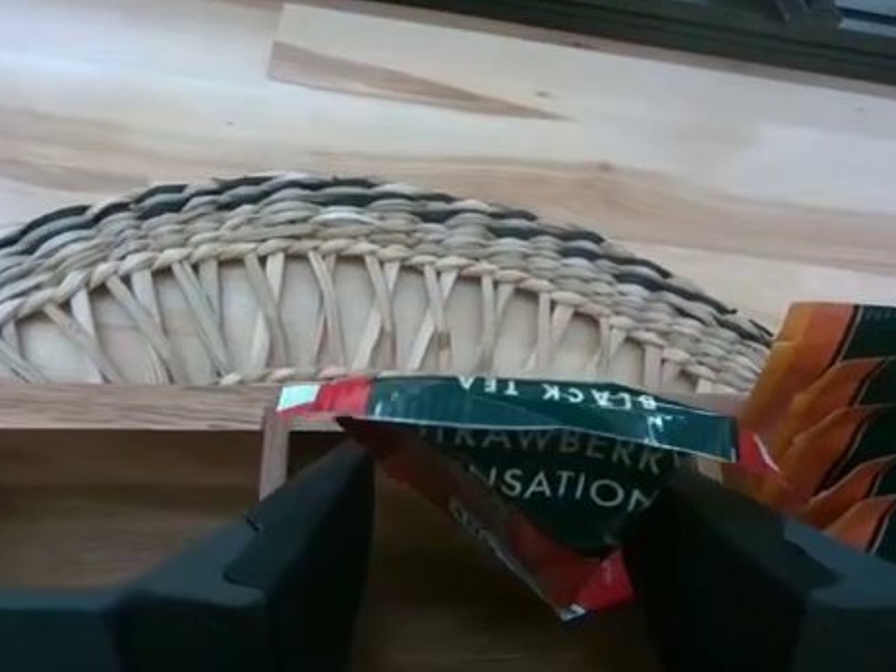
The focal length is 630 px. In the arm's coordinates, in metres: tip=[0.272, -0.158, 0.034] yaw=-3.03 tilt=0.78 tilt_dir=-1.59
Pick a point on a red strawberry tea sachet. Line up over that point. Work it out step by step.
Red strawberry tea sachet: at (527, 473)
Spot straight below the gripper: (493, 457)
Offset right in the picture: about -0.002 m
Offset up in the picture: about -0.009 m
Picture right, in the arm's axes = (cos(yaw), sin(yaw)) = (cos(-3.03), sin(-3.03)) = (-0.994, -0.111)
Picture up, in the arm's axes = (-sin(yaw), cos(yaw)) = (0.111, -0.994)
Move = offset right * picture right + offset up * picture up = -0.002 * (-0.994, -0.111) + (-0.009) * (0.111, -0.994) = (0.001, 0.009) m
Target = tip + move = (0.272, -0.158) + (0.001, 0.009) = (0.273, -0.149) m
Length of the move = sqrt(0.001^2 + 0.009^2) = 0.009 m
Lined up before the move (within 0.02 m)? 0.009 < 0.02, so yes
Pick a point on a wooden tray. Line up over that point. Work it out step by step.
Wooden tray: at (24, 473)
Spot straight below the gripper: (493, 457)
Offset right in the picture: about -0.088 m
Offset up in the picture: about 0.000 m
Picture right, in the arm's axes = (cos(yaw), sin(yaw)) = (cos(-3.03), sin(-3.03)) = (-0.994, -0.111)
Picture up, in the arm's axes = (-sin(yaw), cos(yaw)) = (0.111, -0.994)
Move = offset right * picture right + offset up * picture up = -0.088 * (-0.994, -0.111) + 0.000 * (0.111, -0.994) = (0.087, 0.010) m
Target = tip + move = (0.272, -0.158) + (0.087, 0.010) = (0.359, -0.148) m
Length of the move = sqrt(0.087^2 + 0.010^2) = 0.088 m
Lined up before the move (within 0.02 m)? 0.088 >= 0.02, so no
